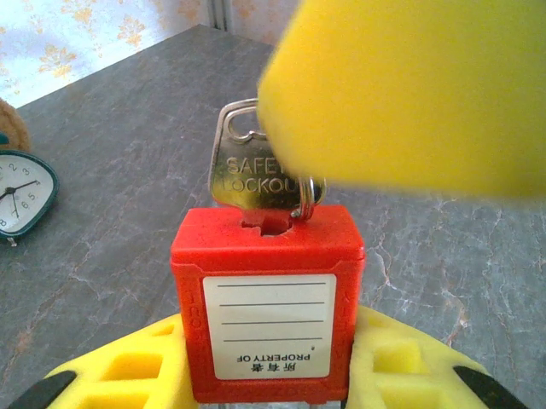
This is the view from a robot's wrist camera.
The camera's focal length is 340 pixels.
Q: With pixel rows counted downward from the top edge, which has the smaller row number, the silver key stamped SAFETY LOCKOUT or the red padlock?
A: the silver key stamped SAFETY LOCKOUT
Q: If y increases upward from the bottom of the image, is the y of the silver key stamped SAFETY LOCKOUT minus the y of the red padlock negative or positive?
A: positive
